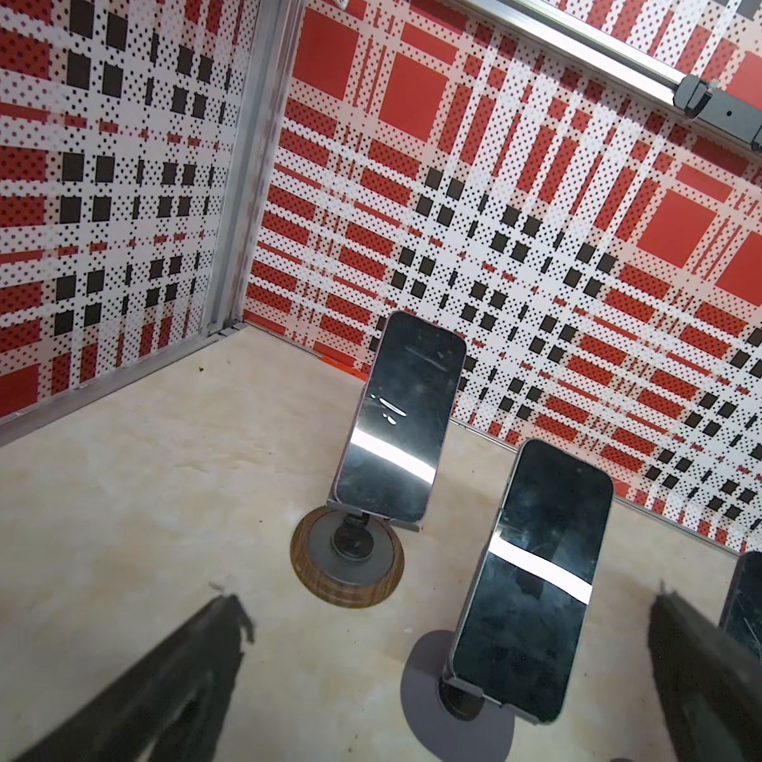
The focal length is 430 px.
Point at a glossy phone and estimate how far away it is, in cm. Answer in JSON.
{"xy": [387, 469], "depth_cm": 32.1}
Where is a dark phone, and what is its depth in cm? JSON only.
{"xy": [527, 604], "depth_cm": 26.4}
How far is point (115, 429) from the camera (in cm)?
36.6
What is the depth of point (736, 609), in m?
0.27
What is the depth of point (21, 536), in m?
0.27
